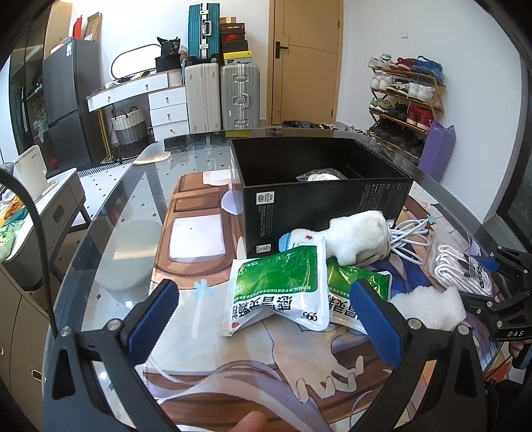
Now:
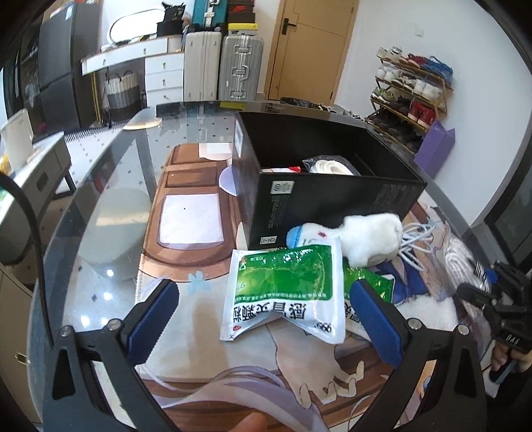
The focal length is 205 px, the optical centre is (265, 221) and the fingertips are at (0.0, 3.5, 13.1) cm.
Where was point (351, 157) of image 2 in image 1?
[343, 168]
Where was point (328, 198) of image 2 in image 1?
[314, 205]
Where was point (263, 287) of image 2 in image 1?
[256, 286]
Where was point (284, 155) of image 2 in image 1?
[280, 174]
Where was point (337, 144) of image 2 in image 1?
[329, 157]
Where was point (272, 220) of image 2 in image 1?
[262, 229]
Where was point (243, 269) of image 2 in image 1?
[241, 274]
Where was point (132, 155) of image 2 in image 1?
[144, 188]
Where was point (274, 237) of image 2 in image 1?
[268, 245]
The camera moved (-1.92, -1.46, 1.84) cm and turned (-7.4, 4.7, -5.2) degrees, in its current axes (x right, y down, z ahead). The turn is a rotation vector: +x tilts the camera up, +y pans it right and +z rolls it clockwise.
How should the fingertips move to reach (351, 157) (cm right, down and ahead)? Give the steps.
In image 1: (343, 168)
Lens distortion: too large to triangulate
Estimated depth ~ 25.4 cm
Right of the camera ~ 11.9 cm
Down from the camera ~ -8.8 cm
Offset = (right, down, depth) - fingertips = (11.9, -8.8, 25.4) - (0.0, 3.5, 13.1) = (11.9, -12.3, 12.3) cm
Between the fingers? no
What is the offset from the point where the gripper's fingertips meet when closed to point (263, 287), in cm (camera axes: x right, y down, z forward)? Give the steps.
In image 1: (256, 286)
Lens distortion: small
With the camera's turn undone = (256, 286) rotated by (7.4, -4.7, 5.2) degrees = (235, 256)
Parallax in y = 256 - 287 = -31 px
Pixels from centre = 256 - 221 = 35 px
Depth = (focal length * move down - pixels from centre * move ahead) / parallax = (205 * (-1.46) - 35 * 1.84) / (-31) = (-299.3 - 64.4) / (-31) = -363.7 / (-31) = 11.7 cm
Right of the camera = (x - centre x) * depth / focal length = (263 - 265) * 11.7 / 205 = -0.1 cm
Down from the camera = (y - centre y) * depth / focal length = (287 - 221) * 11.7 / 205 = 3.8 cm
Offset = (right, down, depth) - fingertips = (-0.1, 3.8, 11.7) - (0.0, 3.5, 13.1) = (-0.1, 0.3, -1.4) cm
Between the fingers? yes
